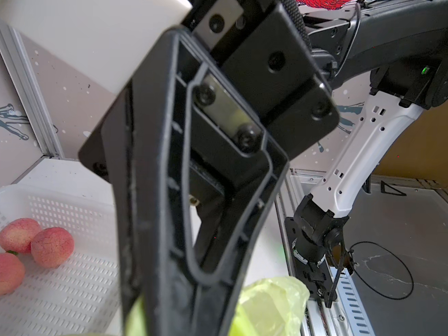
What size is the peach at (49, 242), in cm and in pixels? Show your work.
Physical size ≈ 6.6 cm
Opposite edges: (41, 231), (63, 262)
Apparent size = sqrt((63 - 41)^2 + (262 - 231)^2) = 38 px
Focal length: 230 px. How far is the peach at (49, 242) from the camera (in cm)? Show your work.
Depth = focal length * physical size / apparent size = 230 * 6.6 / 38 = 39.9 cm
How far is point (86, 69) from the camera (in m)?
0.090
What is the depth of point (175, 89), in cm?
6.9
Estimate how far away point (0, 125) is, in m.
0.624
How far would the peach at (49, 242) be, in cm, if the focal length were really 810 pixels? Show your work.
Depth = focal length * physical size / apparent size = 810 * 6.6 / 38 = 140.7 cm
